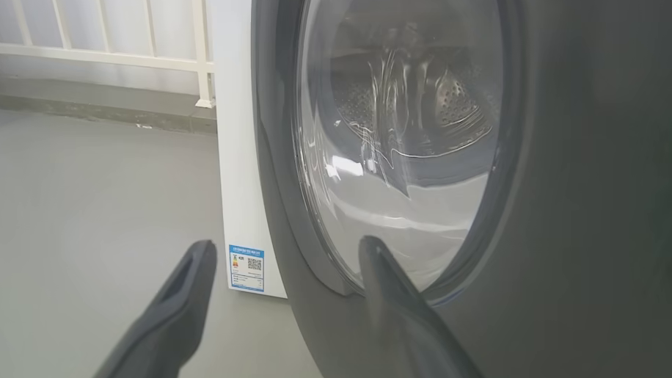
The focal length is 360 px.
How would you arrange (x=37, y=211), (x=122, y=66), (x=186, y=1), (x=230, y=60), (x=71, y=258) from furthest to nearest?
(x=122, y=66) → (x=186, y=1) → (x=37, y=211) → (x=71, y=258) → (x=230, y=60)

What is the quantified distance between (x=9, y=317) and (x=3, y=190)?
51.7 centimetres

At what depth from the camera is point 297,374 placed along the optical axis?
580 millimetres

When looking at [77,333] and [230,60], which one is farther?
[77,333]

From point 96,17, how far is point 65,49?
0.689 ft

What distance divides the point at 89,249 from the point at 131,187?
0.287 meters

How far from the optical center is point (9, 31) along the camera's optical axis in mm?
1354

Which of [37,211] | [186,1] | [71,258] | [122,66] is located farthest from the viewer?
[122,66]

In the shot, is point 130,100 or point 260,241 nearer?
point 260,241

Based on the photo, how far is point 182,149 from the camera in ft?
4.132

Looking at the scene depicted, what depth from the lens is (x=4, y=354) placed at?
516 millimetres

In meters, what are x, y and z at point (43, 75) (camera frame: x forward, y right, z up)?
(1.499, -1.313, 0.514)

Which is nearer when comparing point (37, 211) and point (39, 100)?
point (37, 211)

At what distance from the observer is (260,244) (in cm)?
62.0

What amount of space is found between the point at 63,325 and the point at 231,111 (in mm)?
498

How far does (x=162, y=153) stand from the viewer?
1210 millimetres

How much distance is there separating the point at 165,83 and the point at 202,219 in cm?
89.0

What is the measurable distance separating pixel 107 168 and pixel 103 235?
37.3cm

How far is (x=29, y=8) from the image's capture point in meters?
1.306

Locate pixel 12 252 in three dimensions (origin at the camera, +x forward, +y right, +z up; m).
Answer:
(0.711, -0.719, -0.140)

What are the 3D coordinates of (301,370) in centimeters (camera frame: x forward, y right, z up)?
(58.8, -5.8, -30.7)

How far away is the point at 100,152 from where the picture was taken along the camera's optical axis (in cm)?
116.3

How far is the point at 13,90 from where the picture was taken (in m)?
1.382
